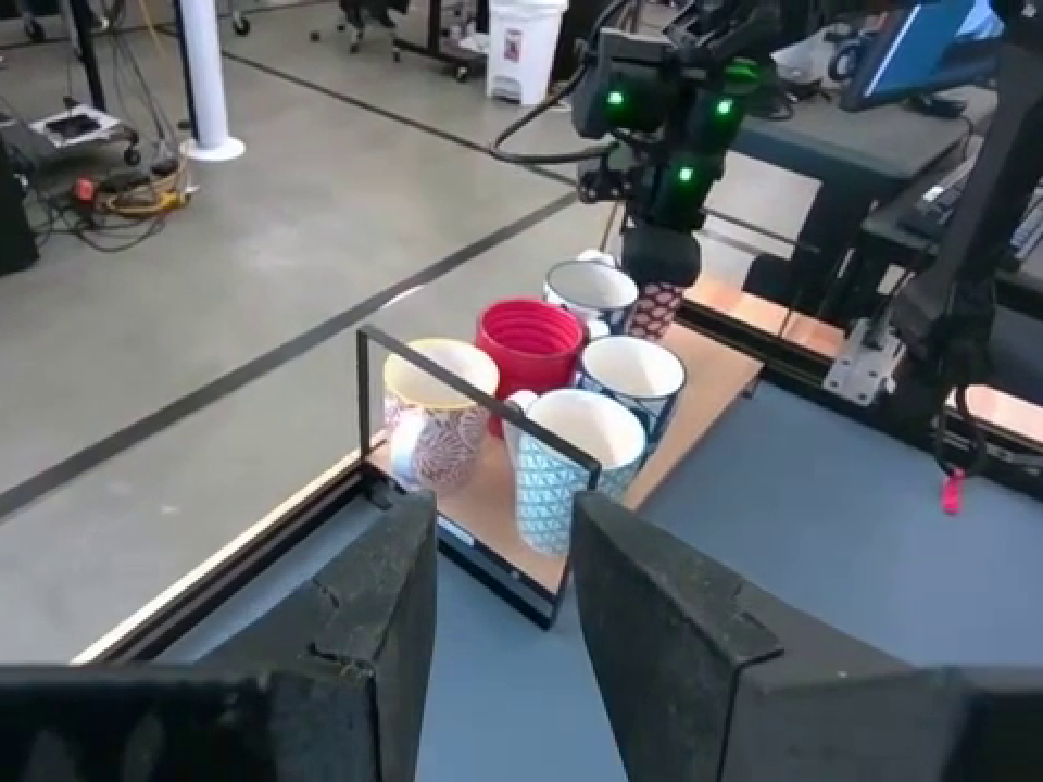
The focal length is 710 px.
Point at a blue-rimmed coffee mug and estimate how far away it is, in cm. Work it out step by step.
Pixel: (633, 370)
Opposite edges: (594, 339), (670, 414)
Size in pixels = √((670 − 594)² + (414 − 339)²) = 107 px
Physical size ≈ 8.6 cm
Distance = focal length × physical size ÷ size in pixels = 710 × 8.6 ÷ 107 = 57.1 cm
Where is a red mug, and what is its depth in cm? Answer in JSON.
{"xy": [531, 335], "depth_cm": 61.2}
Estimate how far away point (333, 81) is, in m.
4.515
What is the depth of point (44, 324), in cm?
224.0
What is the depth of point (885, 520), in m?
0.653
